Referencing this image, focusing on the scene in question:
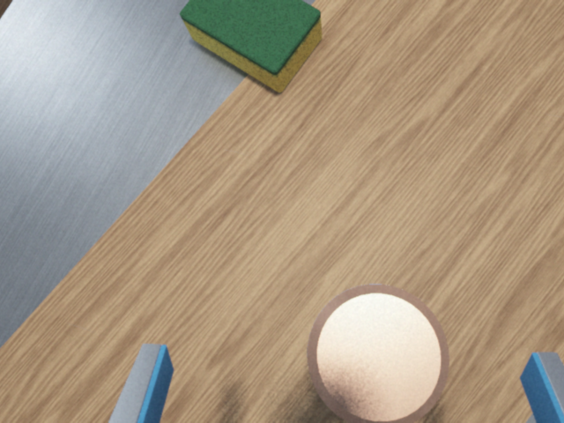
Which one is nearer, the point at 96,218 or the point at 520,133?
the point at 520,133

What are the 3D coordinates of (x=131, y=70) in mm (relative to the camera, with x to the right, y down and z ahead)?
(-115, -108, 365)

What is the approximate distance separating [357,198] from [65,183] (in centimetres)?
21.3

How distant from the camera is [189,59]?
361 mm

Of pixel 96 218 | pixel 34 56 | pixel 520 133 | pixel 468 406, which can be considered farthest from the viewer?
pixel 34 56

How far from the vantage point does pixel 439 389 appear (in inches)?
6.60

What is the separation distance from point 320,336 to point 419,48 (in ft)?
0.821

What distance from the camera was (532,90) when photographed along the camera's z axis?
323mm

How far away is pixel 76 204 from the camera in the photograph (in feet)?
1.134

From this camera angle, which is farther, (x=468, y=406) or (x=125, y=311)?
(x=125, y=311)

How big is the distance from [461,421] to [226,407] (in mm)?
147

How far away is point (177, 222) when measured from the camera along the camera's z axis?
1.091 feet

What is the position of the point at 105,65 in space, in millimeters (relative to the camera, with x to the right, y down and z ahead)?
(-137, -113, 368)

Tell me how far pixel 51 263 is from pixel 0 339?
2.37 inches

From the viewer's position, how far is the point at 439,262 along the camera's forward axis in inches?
12.00

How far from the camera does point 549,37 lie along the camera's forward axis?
33.0cm

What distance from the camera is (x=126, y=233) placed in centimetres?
33.5

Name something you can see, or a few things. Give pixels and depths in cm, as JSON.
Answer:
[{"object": "sponge", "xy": [256, 34], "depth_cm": 32.2}, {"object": "can", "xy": [378, 355], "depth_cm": 17.1}]
